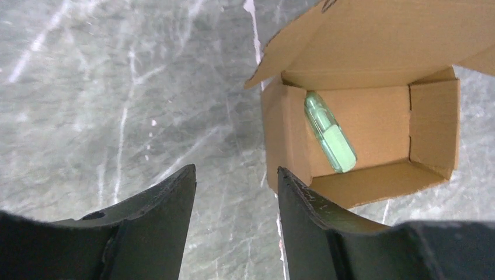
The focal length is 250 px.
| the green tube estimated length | 0.09 m |
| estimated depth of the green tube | 0.24 m |
